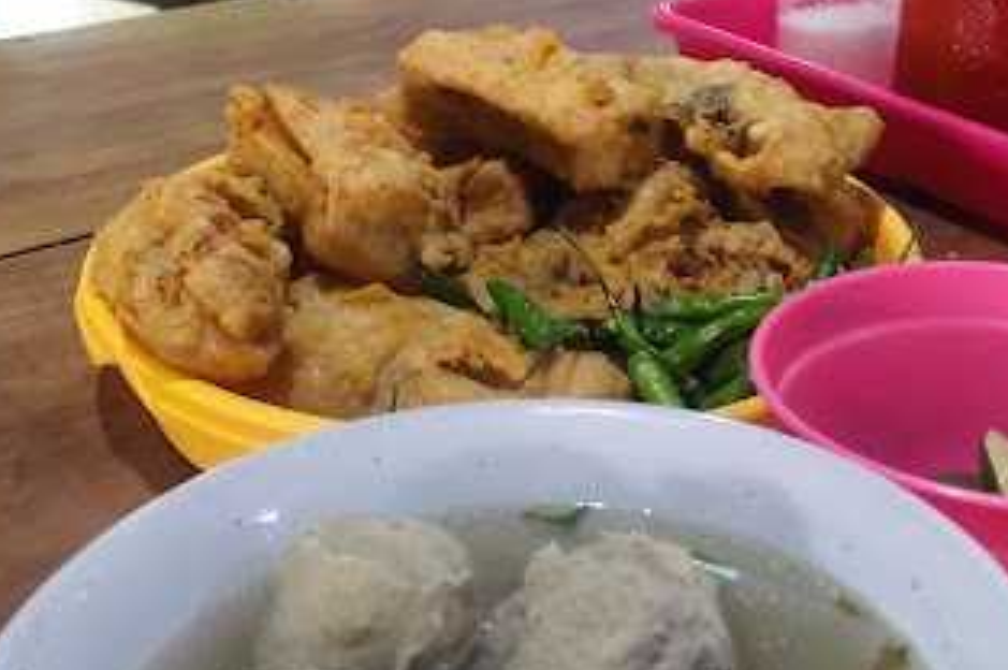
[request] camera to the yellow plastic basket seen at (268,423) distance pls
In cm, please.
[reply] ~47.3 centimeters
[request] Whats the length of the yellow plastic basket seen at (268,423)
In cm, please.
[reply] ~19.0 centimeters
